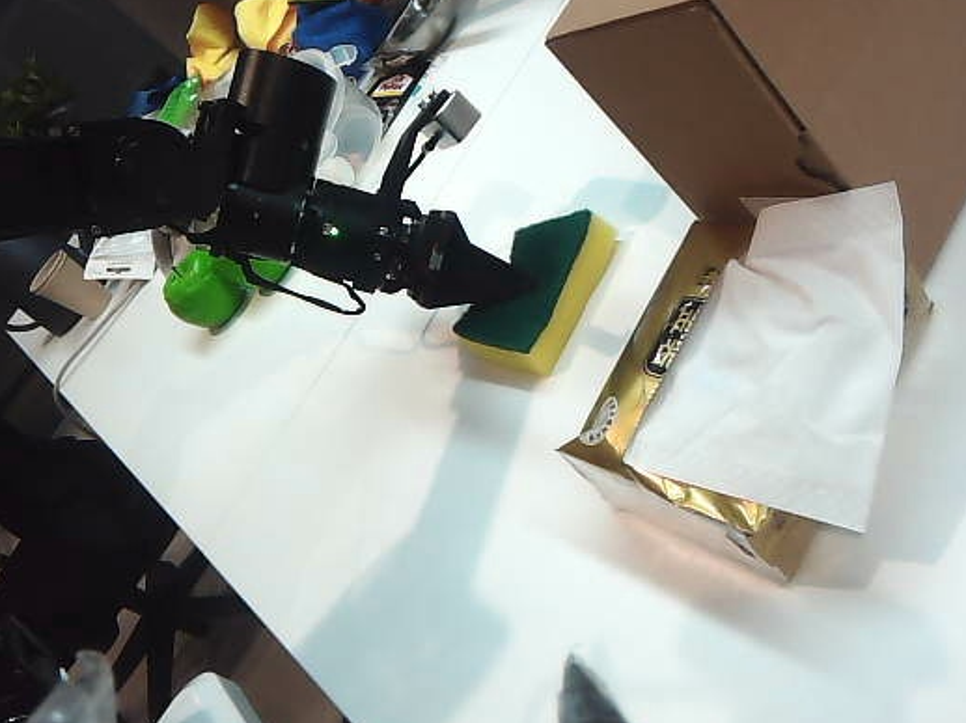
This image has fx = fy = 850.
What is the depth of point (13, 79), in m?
1.586
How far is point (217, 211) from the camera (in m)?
0.472
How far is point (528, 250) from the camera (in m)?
0.547
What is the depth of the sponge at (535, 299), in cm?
52.2
